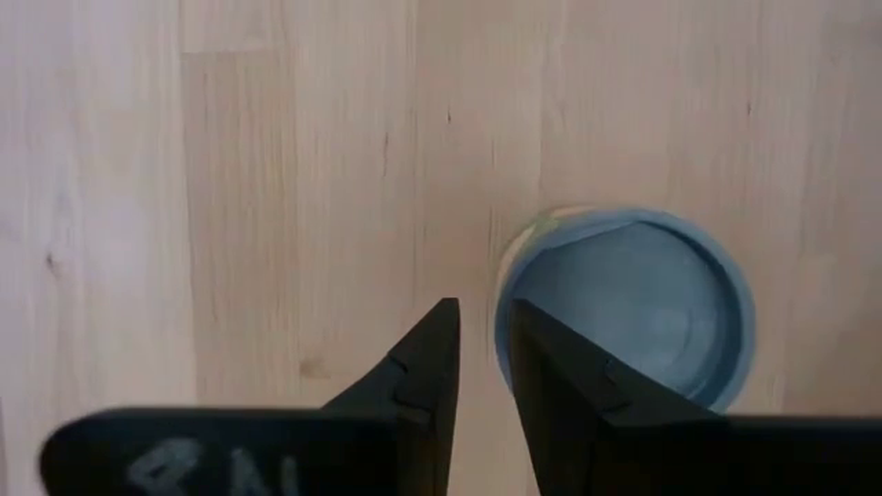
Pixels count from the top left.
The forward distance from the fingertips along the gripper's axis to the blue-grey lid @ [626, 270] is 1.1 centimeters.
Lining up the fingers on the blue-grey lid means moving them 3.8 centimeters right and 0.9 centimeters up.
